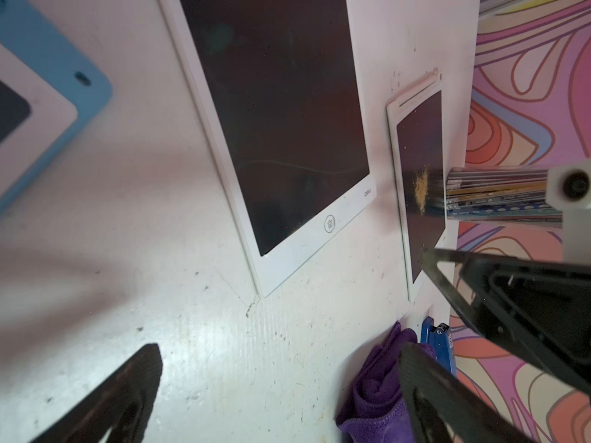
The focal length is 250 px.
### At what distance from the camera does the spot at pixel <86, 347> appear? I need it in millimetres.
96 mm

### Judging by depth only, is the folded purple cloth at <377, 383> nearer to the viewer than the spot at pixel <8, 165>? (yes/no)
no

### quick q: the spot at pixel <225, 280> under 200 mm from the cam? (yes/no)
yes

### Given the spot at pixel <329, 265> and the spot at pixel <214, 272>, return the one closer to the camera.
the spot at pixel <214, 272>

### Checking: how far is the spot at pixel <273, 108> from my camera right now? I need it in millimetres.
150 mm

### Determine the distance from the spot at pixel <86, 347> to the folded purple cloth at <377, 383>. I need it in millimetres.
262 mm

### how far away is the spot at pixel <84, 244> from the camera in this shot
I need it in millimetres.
92 mm

